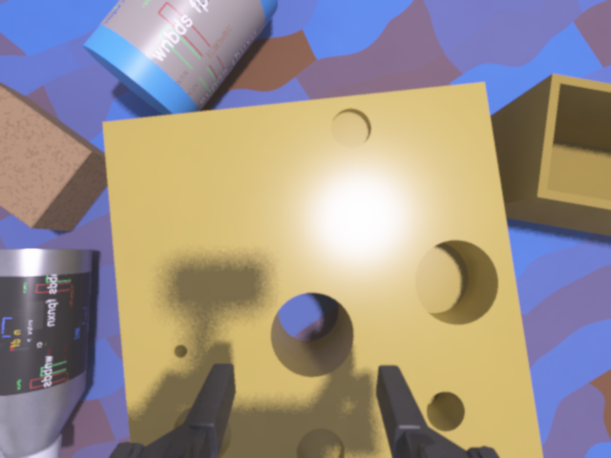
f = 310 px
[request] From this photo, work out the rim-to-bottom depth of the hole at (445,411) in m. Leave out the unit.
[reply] 0.03
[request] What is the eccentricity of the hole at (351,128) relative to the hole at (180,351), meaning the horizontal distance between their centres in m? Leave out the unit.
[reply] 0.15
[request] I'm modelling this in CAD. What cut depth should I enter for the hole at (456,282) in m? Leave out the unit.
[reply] 0.03
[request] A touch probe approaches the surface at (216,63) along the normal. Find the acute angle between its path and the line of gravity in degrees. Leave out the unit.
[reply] 77
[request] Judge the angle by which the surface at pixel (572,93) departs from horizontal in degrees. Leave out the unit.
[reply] 90
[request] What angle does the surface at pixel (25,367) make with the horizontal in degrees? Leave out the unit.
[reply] 29
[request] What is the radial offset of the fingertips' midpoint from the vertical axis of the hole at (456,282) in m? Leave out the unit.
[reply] 0.09
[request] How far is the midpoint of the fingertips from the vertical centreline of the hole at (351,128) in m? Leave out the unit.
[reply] 0.12
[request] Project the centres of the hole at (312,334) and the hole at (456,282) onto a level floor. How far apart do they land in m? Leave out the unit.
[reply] 0.08
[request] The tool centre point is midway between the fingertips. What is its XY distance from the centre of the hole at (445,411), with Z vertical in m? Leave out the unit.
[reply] 0.08
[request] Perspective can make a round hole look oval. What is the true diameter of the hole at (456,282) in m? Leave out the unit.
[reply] 0.05
